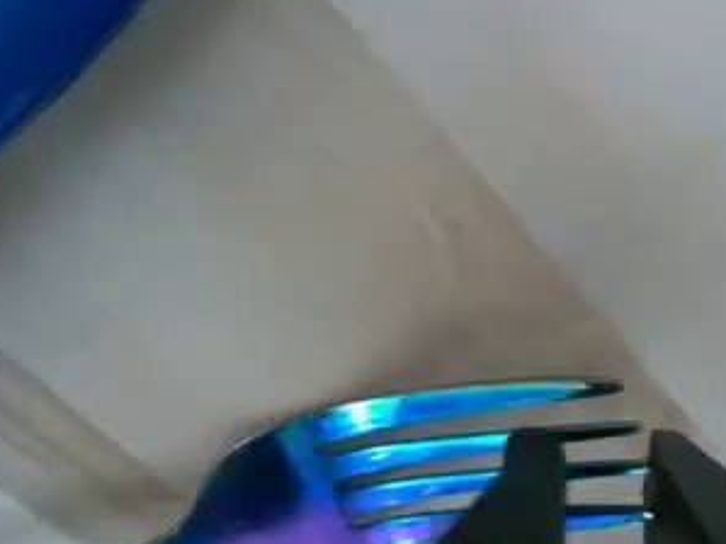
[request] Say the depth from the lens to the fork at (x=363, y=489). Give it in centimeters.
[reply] The fork at (x=363, y=489) sits about 11.9 cm away.
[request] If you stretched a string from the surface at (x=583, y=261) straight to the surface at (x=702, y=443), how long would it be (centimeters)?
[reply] Best guess: 3.7 cm.
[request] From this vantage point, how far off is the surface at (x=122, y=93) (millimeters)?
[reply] The depth is 109 mm.
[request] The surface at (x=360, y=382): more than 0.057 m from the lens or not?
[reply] Yes.
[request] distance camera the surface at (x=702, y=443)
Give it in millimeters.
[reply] The surface at (x=702, y=443) sits about 116 mm away.
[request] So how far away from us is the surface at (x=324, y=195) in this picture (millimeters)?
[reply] Somewhere near 110 mm.
